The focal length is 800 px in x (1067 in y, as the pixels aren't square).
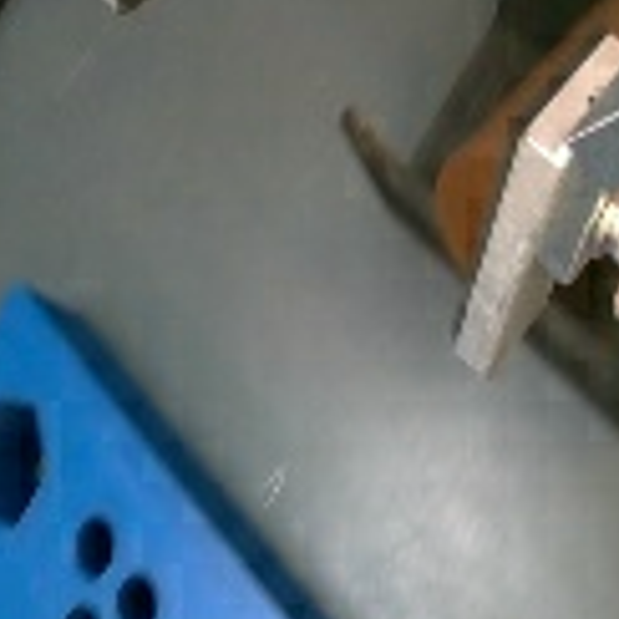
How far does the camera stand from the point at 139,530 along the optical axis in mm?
310

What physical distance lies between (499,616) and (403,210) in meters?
0.12

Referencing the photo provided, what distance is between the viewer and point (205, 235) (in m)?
0.38

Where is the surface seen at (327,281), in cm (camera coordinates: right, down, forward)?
(0.7, -0.9, 35.8)

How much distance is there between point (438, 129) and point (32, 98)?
0.23m

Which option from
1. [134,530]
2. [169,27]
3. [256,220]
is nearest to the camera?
[134,530]

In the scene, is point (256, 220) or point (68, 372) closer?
point (68, 372)

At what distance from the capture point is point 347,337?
35.0cm

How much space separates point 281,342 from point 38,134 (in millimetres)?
175

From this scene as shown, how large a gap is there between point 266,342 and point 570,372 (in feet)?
0.44

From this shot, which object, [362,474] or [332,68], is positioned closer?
[362,474]

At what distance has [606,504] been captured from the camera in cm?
30.6

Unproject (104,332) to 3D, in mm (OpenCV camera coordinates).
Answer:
(-103, 9, 392)

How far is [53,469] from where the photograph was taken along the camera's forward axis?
32.7 centimetres

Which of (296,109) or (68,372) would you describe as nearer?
(68,372)

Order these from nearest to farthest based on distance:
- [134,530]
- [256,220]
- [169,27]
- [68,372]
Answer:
[134,530] < [68,372] < [256,220] < [169,27]

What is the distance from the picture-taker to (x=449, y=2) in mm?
363

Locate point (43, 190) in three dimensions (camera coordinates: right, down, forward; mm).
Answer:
(-144, -48, 419)

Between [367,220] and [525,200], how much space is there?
0.825ft

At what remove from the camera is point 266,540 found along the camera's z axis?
0.34m

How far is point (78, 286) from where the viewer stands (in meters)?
0.40

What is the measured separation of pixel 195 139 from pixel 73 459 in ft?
0.45

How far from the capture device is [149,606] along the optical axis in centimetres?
32.8
